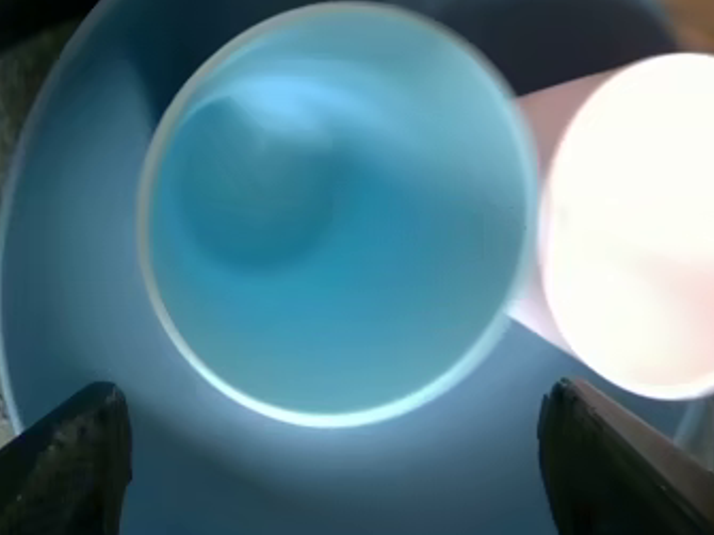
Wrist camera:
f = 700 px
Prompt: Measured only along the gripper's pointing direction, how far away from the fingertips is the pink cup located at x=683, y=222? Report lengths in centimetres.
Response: About 6.2 centimetres

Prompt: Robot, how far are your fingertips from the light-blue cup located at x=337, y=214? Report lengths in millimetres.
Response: About 106 millimetres

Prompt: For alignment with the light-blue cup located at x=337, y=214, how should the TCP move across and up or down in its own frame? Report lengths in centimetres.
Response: Right 0.1 centimetres and down 2.6 centimetres

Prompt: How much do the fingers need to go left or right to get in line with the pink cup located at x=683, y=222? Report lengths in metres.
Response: Right 0.078 metres

